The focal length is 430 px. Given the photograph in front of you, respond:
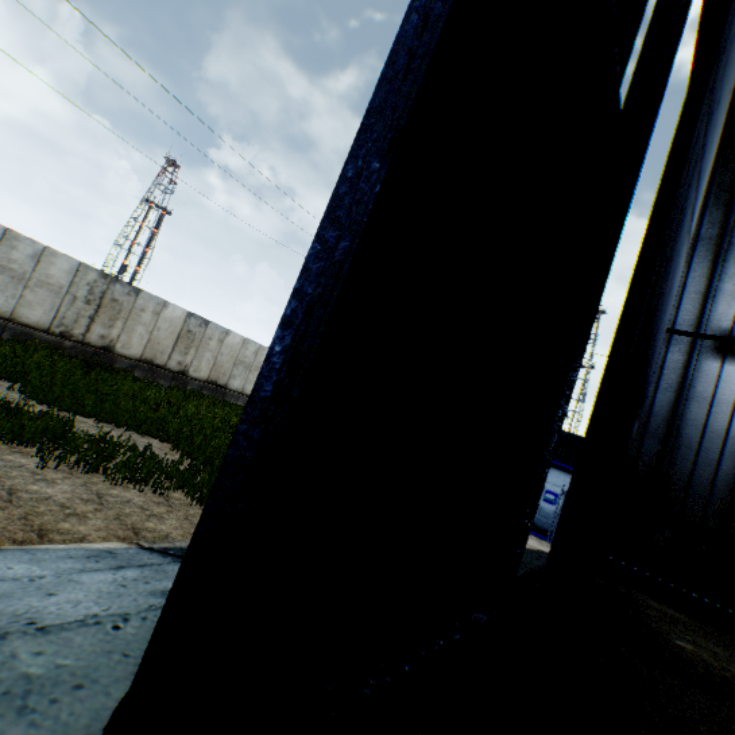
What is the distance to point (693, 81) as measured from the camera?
877cm

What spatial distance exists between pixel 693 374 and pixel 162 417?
13.5m

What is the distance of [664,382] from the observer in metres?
10.9

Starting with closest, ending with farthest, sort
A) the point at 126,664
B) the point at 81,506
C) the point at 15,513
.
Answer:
the point at 126,664 → the point at 15,513 → the point at 81,506

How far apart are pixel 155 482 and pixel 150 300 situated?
14.1m

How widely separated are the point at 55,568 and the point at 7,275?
15.4 m

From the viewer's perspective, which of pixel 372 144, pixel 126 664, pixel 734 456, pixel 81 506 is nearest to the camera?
pixel 372 144

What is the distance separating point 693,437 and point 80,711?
40.8 feet

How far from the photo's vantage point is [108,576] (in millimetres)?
3202

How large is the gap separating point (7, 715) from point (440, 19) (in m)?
3.12

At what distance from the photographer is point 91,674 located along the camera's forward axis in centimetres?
198

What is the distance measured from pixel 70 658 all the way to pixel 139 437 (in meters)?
8.19

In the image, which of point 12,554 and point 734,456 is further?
point 734,456

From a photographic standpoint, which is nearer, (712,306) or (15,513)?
(15,513)

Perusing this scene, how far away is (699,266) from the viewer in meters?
10.6

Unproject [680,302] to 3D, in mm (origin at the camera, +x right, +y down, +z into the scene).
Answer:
(7586, -1626, 10802)

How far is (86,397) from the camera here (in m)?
9.93

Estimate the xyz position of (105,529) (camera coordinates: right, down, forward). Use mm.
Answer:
(-2951, 1796, 4807)

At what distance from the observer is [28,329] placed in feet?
49.0

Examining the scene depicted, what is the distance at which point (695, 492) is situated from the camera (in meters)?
10.5

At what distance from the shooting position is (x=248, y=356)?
2331cm

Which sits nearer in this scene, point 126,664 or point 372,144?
point 372,144

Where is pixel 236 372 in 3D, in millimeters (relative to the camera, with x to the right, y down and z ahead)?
(-7115, 208, 22924)
